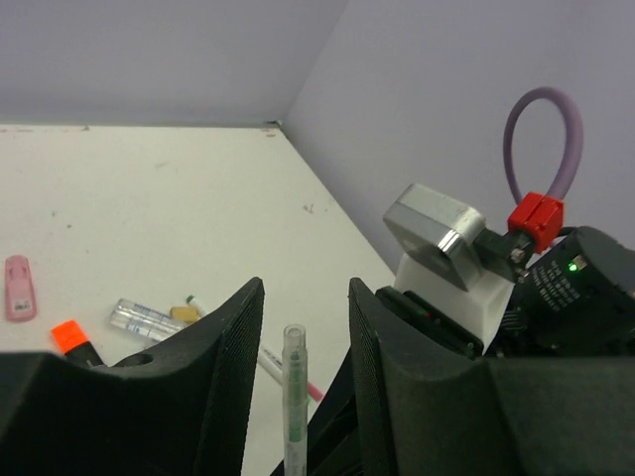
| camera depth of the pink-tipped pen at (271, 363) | 533 millimeters |
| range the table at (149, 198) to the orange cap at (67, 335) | 263 millimeters |
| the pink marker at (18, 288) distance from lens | 429 millimeters |
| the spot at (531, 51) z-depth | 626 millimeters |
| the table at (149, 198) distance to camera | 621 millimeters |
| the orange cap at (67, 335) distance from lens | 423 millimeters |
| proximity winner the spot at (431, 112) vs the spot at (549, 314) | the spot at (549, 314) |
